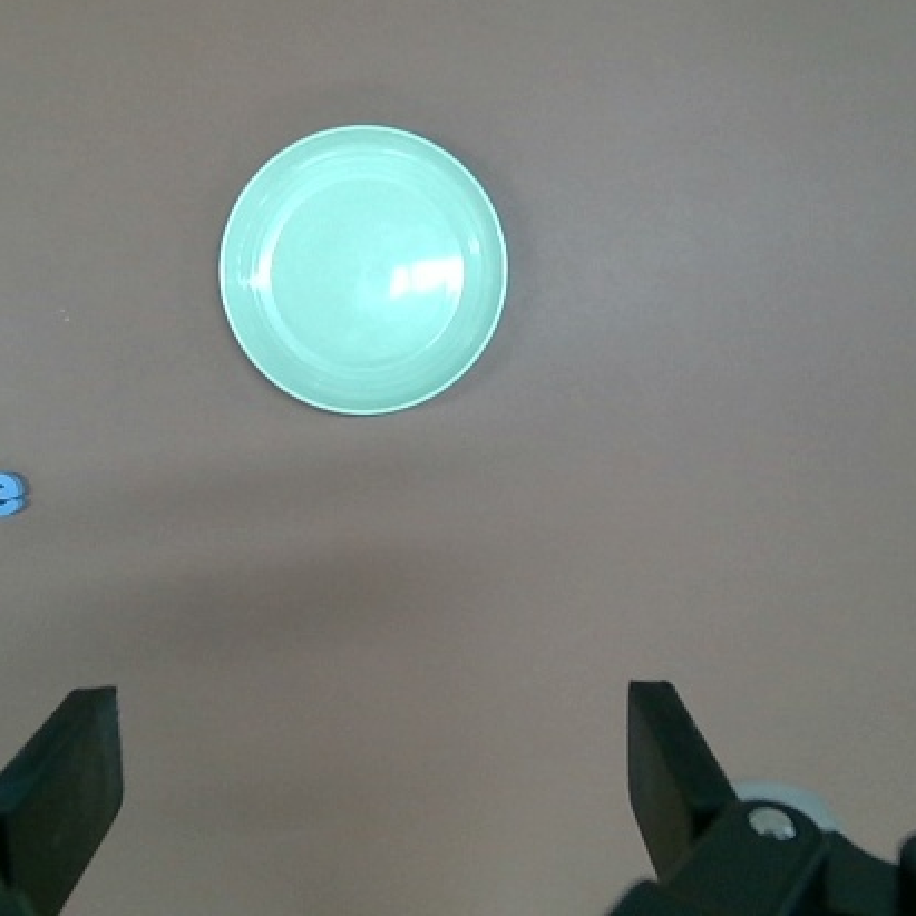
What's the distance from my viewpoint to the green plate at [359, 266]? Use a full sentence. In camera coordinates, the green plate at [359, 266] has a depth of 0.61 m.
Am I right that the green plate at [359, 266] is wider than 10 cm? Yes.
